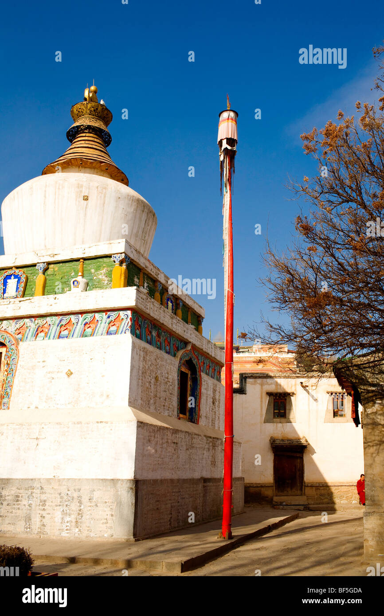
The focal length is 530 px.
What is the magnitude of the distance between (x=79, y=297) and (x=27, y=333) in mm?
1739

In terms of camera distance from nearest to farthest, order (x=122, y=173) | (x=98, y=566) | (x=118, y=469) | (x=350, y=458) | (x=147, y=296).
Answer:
(x=98, y=566), (x=118, y=469), (x=147, y=296), (x=122, y=173), (x=350, y=458)

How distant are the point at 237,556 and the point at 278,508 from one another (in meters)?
13.0

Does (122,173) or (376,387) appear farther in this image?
(122,173)

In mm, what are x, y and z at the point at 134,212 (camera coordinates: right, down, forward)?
(-1799, -2984, 16516)

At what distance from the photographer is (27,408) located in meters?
12.8

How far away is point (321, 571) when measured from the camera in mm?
8664

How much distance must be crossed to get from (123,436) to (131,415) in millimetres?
484

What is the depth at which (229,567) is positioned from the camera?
29.7 feet

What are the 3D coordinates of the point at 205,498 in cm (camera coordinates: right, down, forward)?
(37, 538, 1502)

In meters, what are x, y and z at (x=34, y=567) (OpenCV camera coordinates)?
(-2.53, 4.17, 8.52)

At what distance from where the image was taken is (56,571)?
327 inches

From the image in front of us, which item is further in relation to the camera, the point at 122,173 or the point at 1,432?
the point at 122,173

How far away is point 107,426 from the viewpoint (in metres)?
11.5

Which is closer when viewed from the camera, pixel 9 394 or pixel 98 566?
pixel 98 566

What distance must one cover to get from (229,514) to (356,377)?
13.7 feet

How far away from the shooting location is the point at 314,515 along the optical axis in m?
20.4

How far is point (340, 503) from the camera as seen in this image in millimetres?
21969

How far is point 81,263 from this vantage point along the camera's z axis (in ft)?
46.6

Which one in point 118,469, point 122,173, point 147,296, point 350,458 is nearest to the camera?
point 118,469

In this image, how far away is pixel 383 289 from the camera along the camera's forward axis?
8.59 m

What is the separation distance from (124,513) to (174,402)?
452 cm

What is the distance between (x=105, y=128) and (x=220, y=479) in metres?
13.0
